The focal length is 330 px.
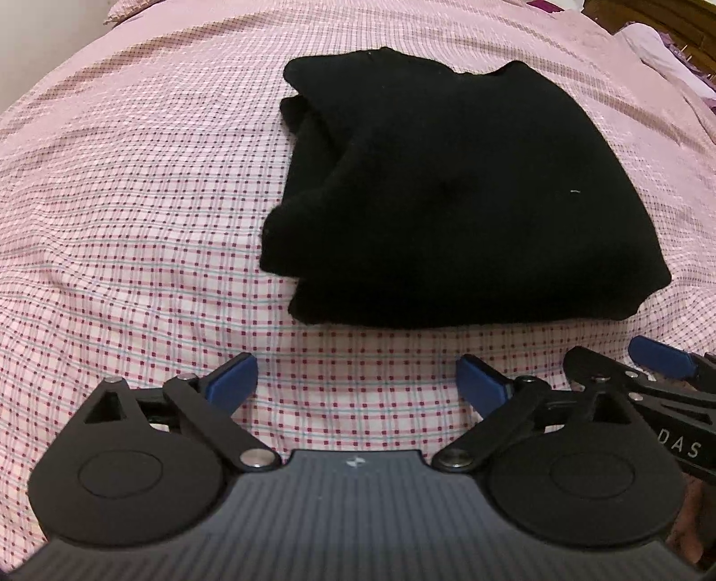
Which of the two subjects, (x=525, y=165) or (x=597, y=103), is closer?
(x=525, y=165)

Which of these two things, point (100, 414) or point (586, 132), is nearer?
point (100, 414)

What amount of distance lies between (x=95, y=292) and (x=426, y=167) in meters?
0.169

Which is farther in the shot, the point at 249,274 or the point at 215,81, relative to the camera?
the point at 215,81

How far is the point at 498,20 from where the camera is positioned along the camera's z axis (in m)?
0.586

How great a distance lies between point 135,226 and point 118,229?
0.042ft

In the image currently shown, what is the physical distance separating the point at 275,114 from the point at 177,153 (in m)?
0.076

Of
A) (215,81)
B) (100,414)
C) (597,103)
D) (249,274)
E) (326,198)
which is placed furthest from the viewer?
(597,103)

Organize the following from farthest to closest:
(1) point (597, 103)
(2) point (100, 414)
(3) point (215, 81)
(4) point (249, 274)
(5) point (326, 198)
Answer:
(1) point (597, 103) > (3) point (215, 81) > (4) point (249, 274) > (5) point (326, 198) > (2) point (100, 414)

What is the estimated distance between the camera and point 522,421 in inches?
2.86

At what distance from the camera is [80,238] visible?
150mm

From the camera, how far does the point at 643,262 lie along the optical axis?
5.10 inches

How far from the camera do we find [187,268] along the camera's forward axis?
5.61 inches

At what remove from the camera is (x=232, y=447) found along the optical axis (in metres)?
0.064

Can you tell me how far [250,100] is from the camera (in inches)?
9.05

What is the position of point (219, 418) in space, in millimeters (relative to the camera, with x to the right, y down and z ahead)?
(-34, 33, 74)

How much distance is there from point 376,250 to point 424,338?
0.053 meters

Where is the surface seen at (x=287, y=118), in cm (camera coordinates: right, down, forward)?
(-4.8, -11.6, 21.1)

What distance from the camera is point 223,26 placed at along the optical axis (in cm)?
34.5

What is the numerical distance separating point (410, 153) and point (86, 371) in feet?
0.576

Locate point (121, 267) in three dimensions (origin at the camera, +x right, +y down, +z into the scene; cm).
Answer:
(-11.9, -0.8, 13.9)

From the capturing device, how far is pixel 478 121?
15.7cm

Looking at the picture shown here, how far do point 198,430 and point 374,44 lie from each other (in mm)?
423
